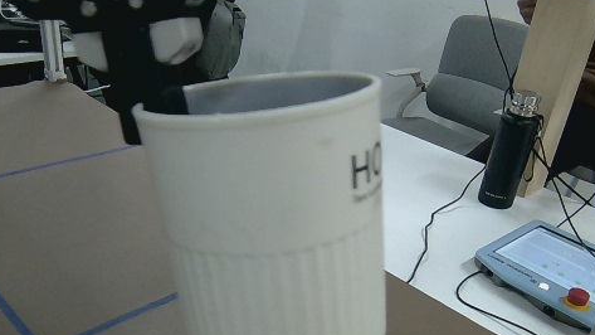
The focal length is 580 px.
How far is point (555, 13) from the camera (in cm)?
106.6
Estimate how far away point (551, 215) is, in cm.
115.8
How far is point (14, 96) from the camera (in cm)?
117.7
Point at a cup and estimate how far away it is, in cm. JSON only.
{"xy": [267, 174], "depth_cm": 21.1}
